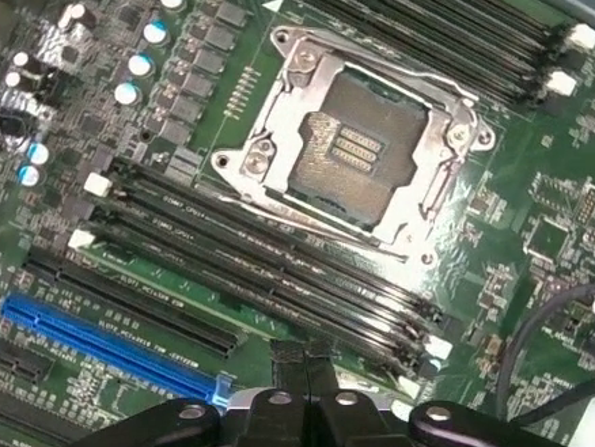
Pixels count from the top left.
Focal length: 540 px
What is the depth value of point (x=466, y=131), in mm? 219mm
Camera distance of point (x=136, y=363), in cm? 21.5cm
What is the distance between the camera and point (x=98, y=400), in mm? 223mm
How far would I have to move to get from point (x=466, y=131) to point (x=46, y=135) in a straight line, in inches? 6.7in
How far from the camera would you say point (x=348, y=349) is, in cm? 22.7cm
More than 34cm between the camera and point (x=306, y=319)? no
